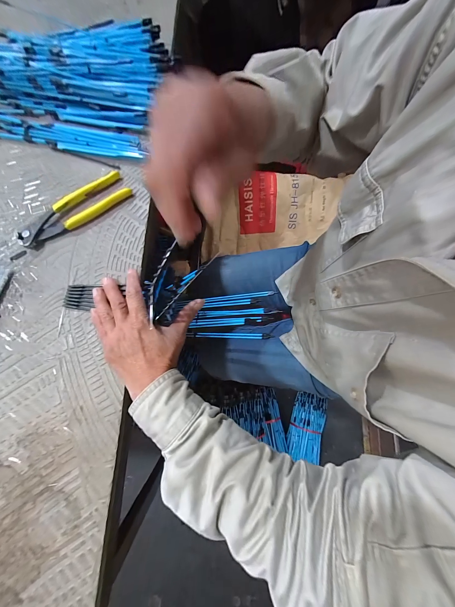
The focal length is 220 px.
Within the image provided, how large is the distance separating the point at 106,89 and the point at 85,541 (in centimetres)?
59.3

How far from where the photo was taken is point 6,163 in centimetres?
33.5

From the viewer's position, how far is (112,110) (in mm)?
339

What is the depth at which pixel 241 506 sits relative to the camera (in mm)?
179

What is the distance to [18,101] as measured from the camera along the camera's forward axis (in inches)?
13.67

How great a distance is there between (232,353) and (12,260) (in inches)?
16.07

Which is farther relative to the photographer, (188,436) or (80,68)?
(80,68)

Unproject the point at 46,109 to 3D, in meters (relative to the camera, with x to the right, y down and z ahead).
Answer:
(-0.291, -0.313, 0.348)

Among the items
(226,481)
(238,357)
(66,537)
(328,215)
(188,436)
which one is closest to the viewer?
(226,481)

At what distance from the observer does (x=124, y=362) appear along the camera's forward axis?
9.59 inches

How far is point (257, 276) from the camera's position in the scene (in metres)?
0.501

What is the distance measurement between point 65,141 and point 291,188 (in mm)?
790

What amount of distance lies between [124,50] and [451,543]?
0.646 metres

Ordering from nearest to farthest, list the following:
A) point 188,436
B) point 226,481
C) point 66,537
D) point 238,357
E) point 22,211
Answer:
1. point 226,481
2. point 188,436
3. point 66,537
4. point 22,211
5. point 238,357

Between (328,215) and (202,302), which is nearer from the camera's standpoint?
(202,302)

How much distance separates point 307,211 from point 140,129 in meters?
0.789

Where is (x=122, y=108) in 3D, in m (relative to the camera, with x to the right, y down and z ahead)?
(-0.163, -0.304, 0.337)

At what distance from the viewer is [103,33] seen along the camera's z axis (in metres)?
0.349

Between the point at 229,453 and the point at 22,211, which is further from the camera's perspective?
the point at 22,211

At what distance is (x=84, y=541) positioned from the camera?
233 millimetres

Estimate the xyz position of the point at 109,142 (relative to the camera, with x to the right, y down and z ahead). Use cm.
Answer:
(-18.5, -25.2, 33.8)

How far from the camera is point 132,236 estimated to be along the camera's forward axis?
12.37 inches

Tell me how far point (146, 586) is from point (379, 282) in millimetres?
1337
